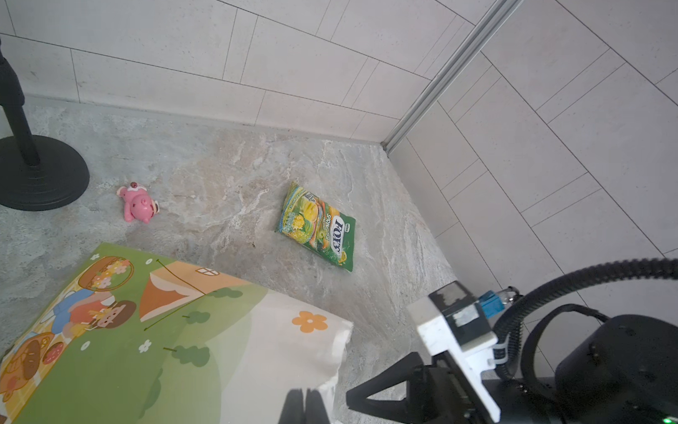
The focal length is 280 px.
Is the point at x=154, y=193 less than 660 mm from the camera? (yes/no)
yes
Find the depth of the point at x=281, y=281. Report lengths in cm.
45.6 cm
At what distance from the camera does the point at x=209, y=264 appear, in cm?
40.2 cm
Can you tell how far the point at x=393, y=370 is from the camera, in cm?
28.1 cm
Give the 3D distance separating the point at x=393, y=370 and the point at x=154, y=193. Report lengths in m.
0.416 m
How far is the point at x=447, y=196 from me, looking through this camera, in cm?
83.8 cm
